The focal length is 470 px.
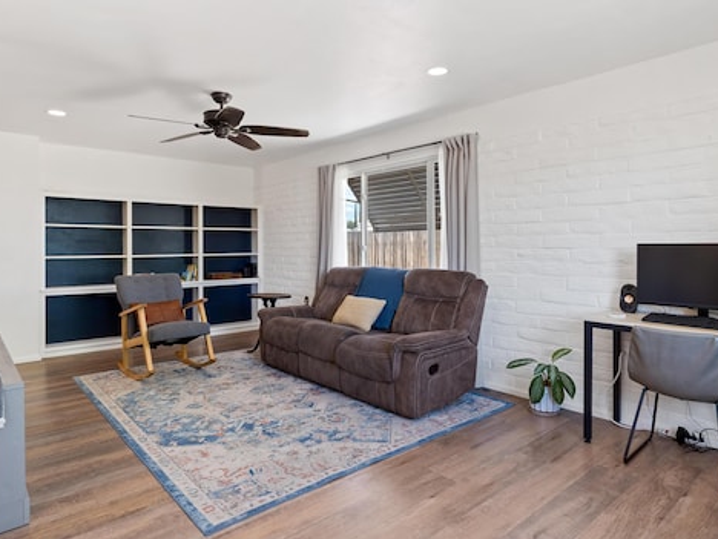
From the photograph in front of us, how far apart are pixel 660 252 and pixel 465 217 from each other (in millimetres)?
1512

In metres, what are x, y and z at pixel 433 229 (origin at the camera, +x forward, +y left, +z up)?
(4.55, -0.71, 0.39)

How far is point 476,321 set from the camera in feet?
12.1

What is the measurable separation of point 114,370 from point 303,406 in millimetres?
2138

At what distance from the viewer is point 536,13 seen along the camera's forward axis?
7.95 feet

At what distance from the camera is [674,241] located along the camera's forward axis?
3001mm

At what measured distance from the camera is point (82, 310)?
5.41m

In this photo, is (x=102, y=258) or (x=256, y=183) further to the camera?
(x=256, y=183)

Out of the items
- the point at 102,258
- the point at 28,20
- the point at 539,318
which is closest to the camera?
the point at 28,20

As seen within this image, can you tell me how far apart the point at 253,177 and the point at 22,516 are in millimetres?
5413

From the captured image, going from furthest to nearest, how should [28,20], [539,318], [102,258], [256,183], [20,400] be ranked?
[256,183] → [102,258] → [539,318] → [28,20] → [20,400]

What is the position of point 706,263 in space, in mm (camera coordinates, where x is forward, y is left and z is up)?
(2752, -1987, 39)

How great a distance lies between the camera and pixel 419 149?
457cm

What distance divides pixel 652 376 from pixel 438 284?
1.74m

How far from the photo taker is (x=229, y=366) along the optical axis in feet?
15.0

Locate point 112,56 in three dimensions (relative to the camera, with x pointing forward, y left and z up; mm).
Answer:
(2835, 1535, 1330)

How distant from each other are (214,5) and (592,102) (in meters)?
2.60

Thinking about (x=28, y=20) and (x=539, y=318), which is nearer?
(x=28, y=20)

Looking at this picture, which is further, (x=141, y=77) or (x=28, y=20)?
(x=141, y=77)

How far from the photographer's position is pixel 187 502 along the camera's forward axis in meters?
2.19

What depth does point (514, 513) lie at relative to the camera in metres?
2.17

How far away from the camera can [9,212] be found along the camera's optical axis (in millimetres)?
4601

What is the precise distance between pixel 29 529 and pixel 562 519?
230 centimetres
